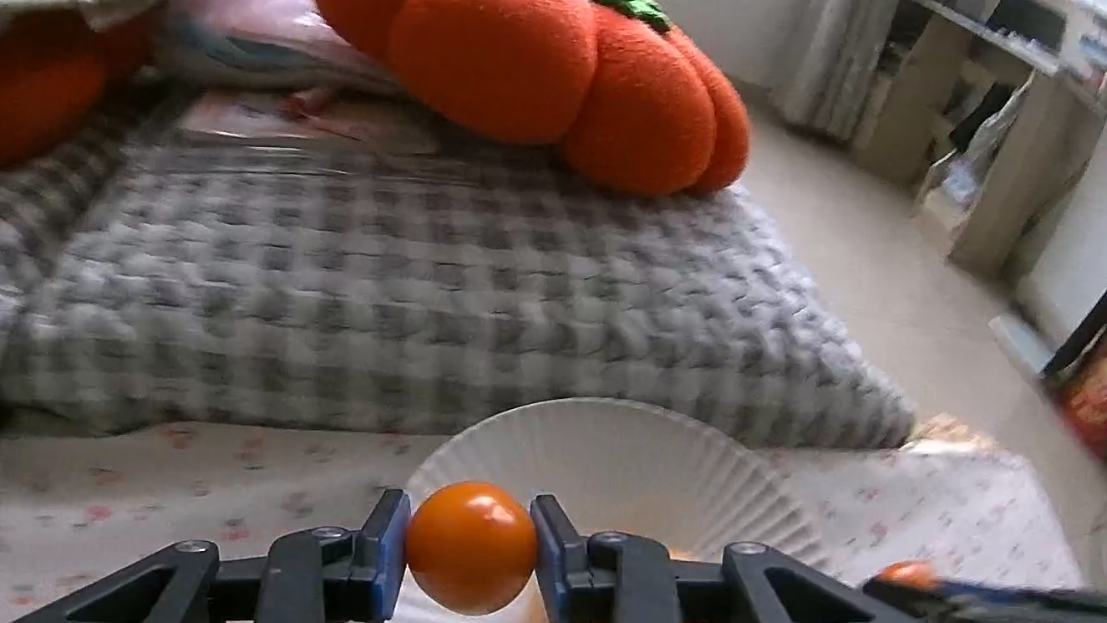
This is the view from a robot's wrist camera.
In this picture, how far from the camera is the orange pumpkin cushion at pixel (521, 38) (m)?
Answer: 0.33 meters from the camera.
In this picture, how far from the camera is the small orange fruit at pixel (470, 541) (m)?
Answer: 0.13 meters from the camera.
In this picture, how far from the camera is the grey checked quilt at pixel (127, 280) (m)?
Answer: 0.30 meters from the camera.
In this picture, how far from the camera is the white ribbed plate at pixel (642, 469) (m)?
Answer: 0.30 meters from the camera.
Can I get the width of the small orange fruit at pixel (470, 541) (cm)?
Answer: That'd be about 3 centimeters.
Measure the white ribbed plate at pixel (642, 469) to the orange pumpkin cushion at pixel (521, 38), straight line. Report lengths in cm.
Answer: About 25 centimeters, straight-line.
